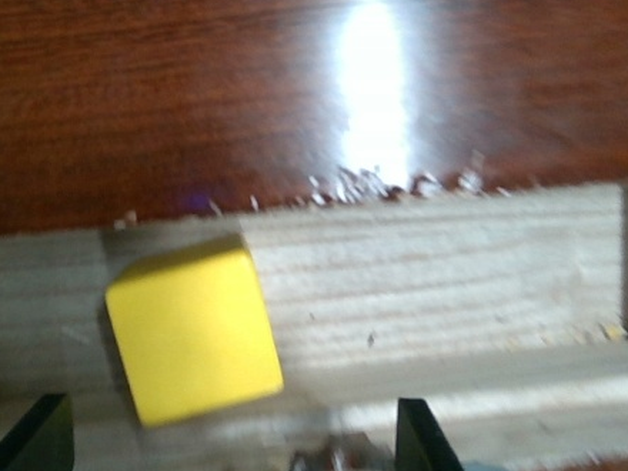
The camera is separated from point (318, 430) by 205 mm.
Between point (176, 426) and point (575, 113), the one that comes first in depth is point (575, 113).
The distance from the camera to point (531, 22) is 149 mm.
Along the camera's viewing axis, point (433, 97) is 147 mm out.
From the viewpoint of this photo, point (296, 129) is 142 mm away.
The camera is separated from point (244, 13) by 137 mm.
